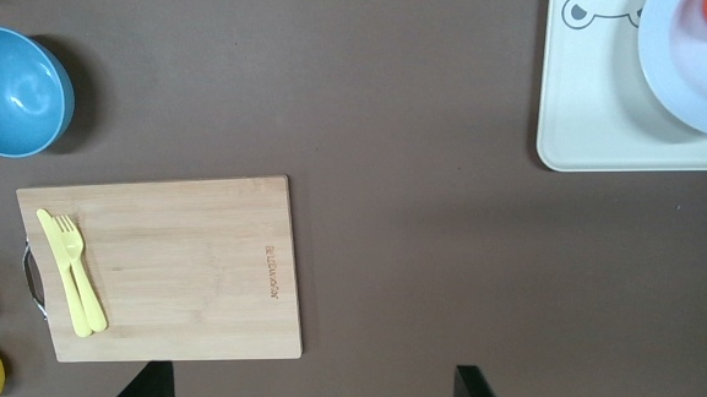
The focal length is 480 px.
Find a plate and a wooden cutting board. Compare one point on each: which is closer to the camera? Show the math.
Plate: pixel (685, 56), depth ≈ 51.2 cm
Wooden cutting board: pixel (189, 259), depth ≈ 58.5 cm
Compare the depths: 51.2 < 58.5
Answer: plate
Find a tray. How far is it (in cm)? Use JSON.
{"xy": [603, 121], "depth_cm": 53.2}
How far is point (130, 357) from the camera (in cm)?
62.6
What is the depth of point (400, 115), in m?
0.543
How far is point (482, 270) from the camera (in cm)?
58.7
